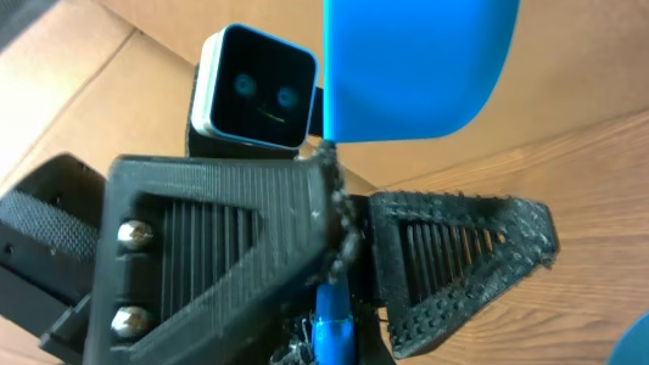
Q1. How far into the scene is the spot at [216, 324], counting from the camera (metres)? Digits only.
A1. 0.070

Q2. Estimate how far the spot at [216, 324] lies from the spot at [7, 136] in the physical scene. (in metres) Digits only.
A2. 1.088

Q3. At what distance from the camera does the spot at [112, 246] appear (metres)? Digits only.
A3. 0.097

